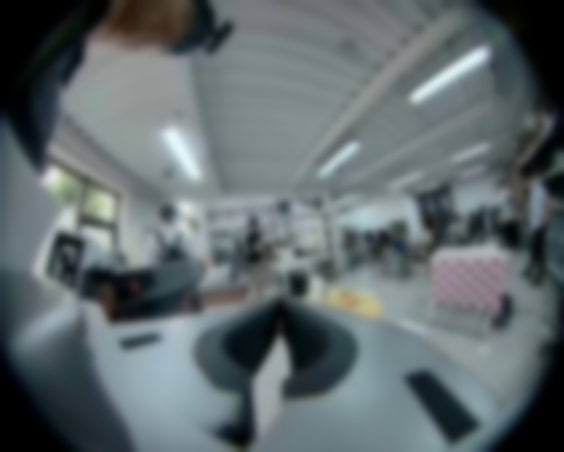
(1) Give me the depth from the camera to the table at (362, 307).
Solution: It's roughly 0.71 meters from the lens.
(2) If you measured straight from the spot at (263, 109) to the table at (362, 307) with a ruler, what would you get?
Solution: They're about 2.32 meters apart.
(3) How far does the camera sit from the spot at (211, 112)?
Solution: 1.26 meters.
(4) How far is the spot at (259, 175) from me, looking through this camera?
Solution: Estimated at 3.21 meters.
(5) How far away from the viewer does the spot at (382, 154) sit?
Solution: It's 2.60 meters away.
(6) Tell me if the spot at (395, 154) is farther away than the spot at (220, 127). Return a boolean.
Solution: true
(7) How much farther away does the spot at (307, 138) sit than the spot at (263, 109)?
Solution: My estimate is 0.67 meters.
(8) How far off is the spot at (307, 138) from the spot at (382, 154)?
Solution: approx 2.11 meters
